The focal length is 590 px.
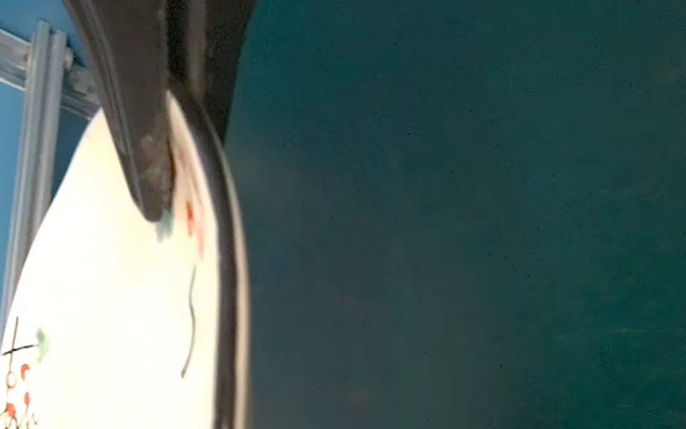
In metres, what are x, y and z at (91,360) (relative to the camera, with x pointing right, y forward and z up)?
(-0.062, 0.132, -0.033)

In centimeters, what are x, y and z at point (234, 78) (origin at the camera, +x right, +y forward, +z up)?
(-1.8, 9.4, 1.8)

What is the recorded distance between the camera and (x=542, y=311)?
25.8 cm

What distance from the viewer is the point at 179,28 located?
87 mm

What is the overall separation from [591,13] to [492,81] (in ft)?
0.15

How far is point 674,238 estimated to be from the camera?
0.24m

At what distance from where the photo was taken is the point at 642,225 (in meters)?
0.24

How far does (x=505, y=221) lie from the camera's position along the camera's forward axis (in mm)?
284

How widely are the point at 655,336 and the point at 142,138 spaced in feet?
0.66

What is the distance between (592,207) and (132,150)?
210mm

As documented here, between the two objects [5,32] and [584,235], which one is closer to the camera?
[584,235]

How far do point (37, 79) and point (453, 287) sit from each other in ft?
1.68

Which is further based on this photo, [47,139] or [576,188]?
[47,139]

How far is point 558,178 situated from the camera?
10.78 inches

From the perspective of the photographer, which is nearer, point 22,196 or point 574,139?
point 574,139

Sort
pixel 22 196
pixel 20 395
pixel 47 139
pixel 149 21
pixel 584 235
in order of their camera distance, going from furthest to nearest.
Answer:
pixel 47 139
pixel 22 196
pixel 584 235
pixel 20 395
pixel 149 21

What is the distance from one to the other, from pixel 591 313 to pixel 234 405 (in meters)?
0.20

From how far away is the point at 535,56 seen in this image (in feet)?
0.99

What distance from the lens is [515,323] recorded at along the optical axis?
264 mm

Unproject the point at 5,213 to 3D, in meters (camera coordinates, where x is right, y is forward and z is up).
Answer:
(-0.354, 0.576, 0.004)

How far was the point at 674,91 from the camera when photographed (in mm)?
255

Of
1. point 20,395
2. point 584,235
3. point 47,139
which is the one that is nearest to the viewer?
point 20,395

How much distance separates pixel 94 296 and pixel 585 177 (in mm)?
203
